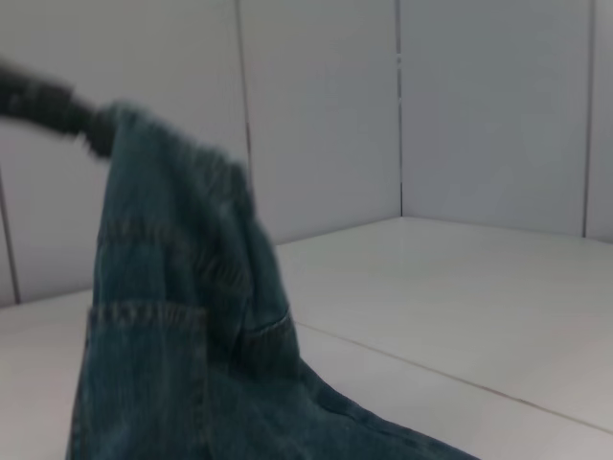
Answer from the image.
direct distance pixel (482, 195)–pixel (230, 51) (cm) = 51
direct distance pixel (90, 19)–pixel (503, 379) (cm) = 64
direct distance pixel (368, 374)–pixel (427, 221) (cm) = 68
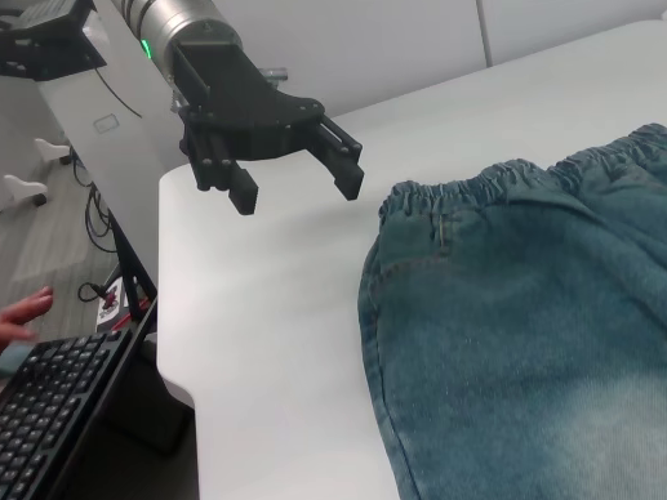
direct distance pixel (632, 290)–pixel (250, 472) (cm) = 24
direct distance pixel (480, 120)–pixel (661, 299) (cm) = 35
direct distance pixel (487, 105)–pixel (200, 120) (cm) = 39
